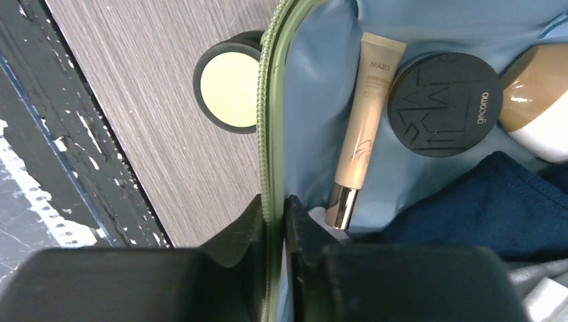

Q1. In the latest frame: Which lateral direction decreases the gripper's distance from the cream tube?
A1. right

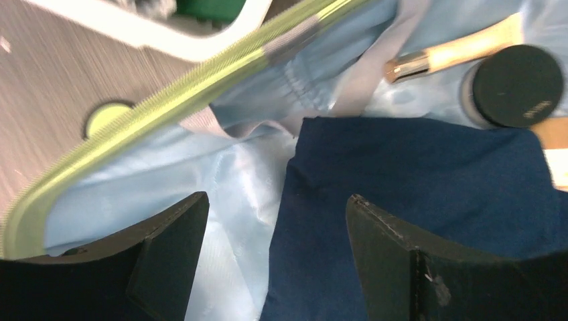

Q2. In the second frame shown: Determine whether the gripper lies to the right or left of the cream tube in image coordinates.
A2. left

